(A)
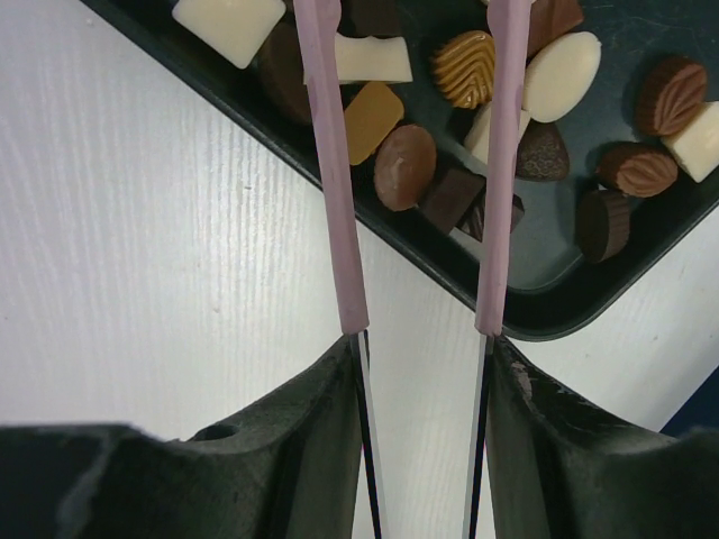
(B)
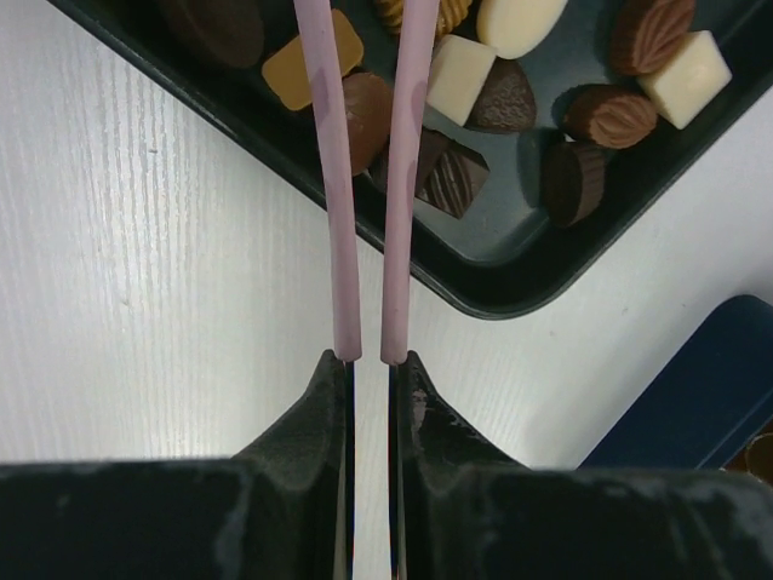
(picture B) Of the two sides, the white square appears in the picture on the right.
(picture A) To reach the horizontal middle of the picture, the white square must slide left.
